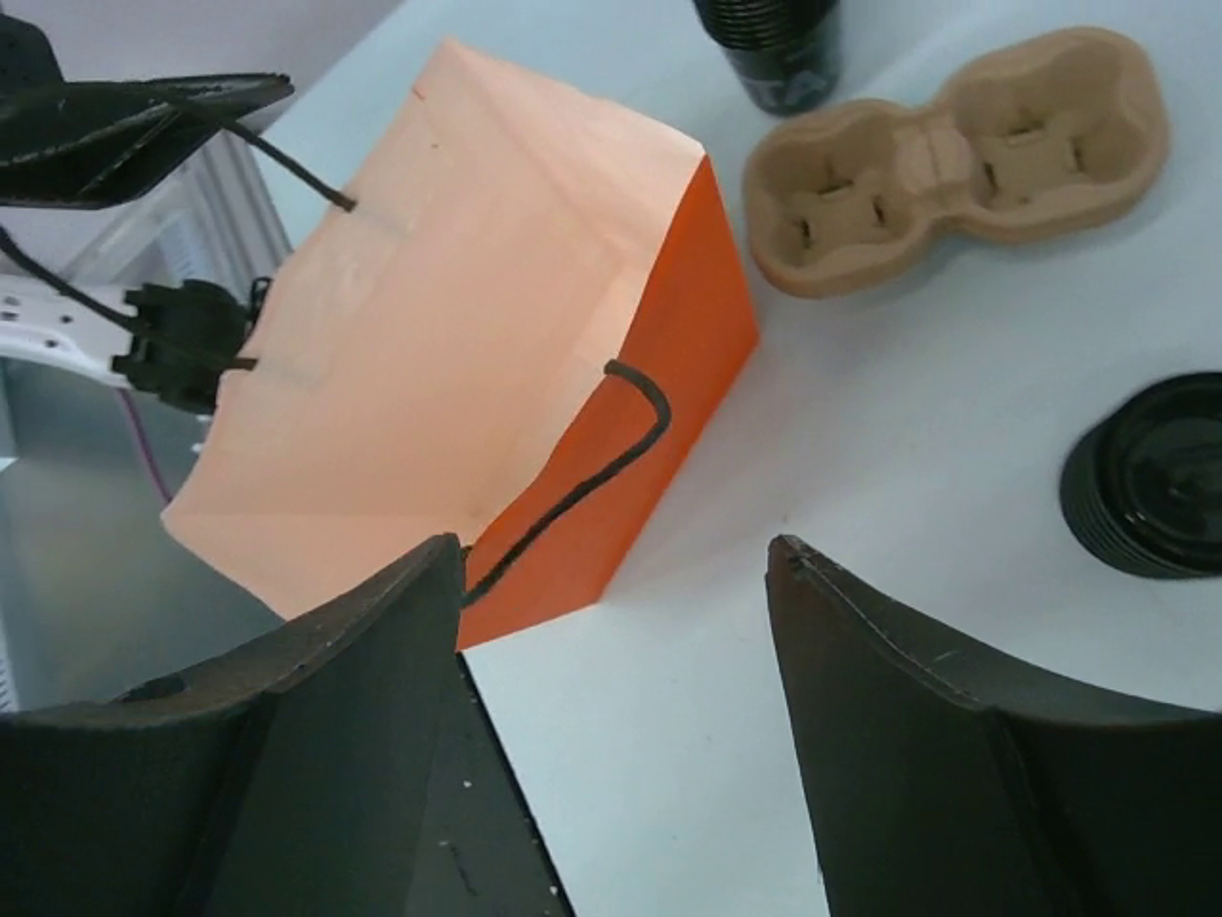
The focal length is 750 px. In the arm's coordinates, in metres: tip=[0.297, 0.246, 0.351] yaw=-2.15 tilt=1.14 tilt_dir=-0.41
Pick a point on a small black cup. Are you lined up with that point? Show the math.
Small black cup: at (1142, 476)
Going straight down, the gripper lands at: (809, 604)
Gap right in the image ~ 0.163 m
Gap up in the image ~ 0.052 m
Image right, in the arm's axes = (cos(yaw), sin(yaw)) = (cos(-2.15), sin(-2.15)) = (-0.547, -0.837)
Image up, in the arm's axes = (-sin(yaw), cos(yaw)) = (0.837, -0.547)
Move = gap right * image right + gap up * image up = 0.163 * (-0.547, -0.837) + 0.052 * (0.837, -0.547) = (-0.046, -0.165) m
Target = tip + move = (0.297, 0.246) + (-0.046, -0.165) = (0.251, 0.081) m
Distance to move = sqrt((-0.046)**2 + (-0.165)**2) = 0.171 m
Lined up (within 0.02 m)? 0.171 >= 0.02, so no
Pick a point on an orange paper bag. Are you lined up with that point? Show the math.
Orange paper bag: at (333, 472)
Going straight down, the gripper lands at: (809, 604)
Gap right in the image ~ -0.237 m
Gap up in the image ~ 0.071 m
Image right, in the arm's axes = (cos(yaw), sin(yaw)) = (cos(-2.15), sin(-2.15)) = (-0.547, -0.837)
Image up, in the arm's axes = (-sin(yaw), cos(yaw)) = (0.837, -0.547)
Move = gap right * image right + gap up * image up = -0.237 * (-0.547, -0.837) + 0.071 * (0.837, -0.547) = (0.189, 0.160) m
Target = tip + move = (0.297, 0.246) + (0.189, 0.160) = (0.486, 0.406) m
Distance to move = sqrt(0.189**2 + 0.160**2) = 0.248 m
Lined up (within 0.02 m)? 0.248 >= 0.02, so no
